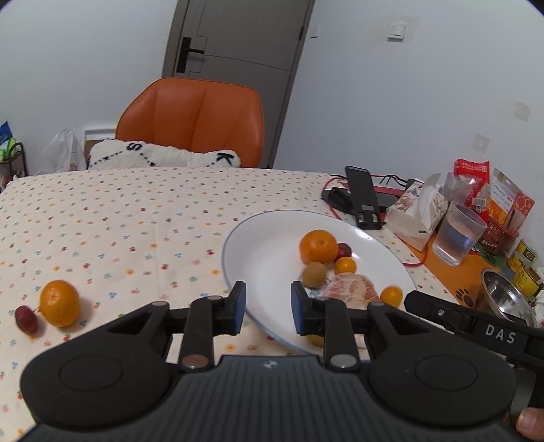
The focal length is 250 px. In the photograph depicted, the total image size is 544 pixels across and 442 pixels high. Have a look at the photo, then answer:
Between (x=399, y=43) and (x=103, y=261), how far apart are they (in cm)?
125.1

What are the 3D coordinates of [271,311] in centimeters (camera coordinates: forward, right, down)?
(21.9, 0.1, 7.6)

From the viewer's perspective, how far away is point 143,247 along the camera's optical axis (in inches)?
10.02

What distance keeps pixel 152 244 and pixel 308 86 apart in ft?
5.01

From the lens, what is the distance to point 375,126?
1.01 metres

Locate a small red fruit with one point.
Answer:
(26,319)

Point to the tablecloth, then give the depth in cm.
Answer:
(119, 221), 28.0 cm

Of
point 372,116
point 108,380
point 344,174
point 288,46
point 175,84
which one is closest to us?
point 108,380

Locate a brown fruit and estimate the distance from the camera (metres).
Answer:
(315, 274), 0.247 metres

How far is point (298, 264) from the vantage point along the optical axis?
0.925 ft

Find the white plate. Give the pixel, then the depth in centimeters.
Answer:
(245,238), 26.0 centimeters

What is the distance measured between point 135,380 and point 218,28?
5.624 feet

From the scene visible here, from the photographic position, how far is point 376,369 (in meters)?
0.05

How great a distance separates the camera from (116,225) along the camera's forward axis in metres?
0.27

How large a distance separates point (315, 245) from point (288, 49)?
66.31 inches

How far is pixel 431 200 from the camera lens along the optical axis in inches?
15.21

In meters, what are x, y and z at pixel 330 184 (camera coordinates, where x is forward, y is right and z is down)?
(0.540, 0.132, -0.094)

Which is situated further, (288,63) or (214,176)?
(288,63)

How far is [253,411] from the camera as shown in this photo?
4.3cm

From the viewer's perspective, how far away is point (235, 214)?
1.148 feet

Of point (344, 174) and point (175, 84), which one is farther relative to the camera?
point (344, 174)
